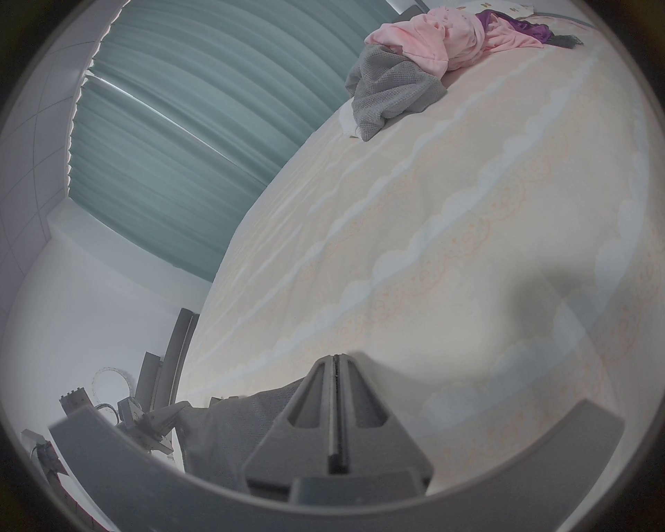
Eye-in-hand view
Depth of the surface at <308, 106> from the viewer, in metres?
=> The surface at <308, 106> sits about 1.012 m away.
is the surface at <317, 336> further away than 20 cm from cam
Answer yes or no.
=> No.
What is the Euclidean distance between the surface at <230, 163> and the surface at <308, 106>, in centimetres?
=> The distance is about 75.7 cm.
